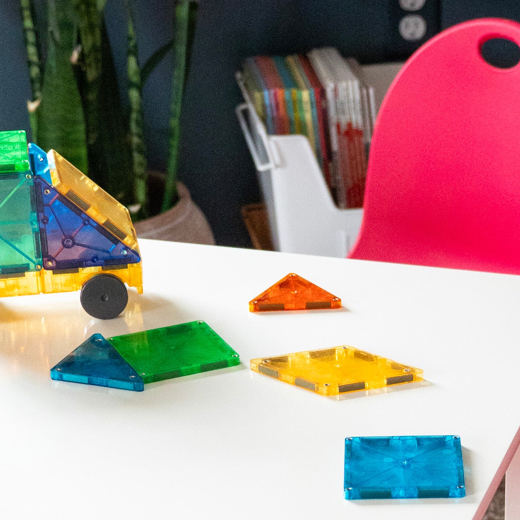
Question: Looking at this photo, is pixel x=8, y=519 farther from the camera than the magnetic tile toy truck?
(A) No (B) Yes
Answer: (A)

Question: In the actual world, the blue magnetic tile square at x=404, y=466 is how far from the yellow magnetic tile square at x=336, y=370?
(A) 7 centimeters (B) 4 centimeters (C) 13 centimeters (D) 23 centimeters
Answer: (C)

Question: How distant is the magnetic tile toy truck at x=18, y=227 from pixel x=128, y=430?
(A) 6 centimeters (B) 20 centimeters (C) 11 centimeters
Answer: (B)

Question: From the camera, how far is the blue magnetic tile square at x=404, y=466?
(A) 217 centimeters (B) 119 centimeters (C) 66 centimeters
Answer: (B)

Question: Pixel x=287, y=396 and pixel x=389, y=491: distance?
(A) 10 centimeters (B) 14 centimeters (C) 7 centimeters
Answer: (B)

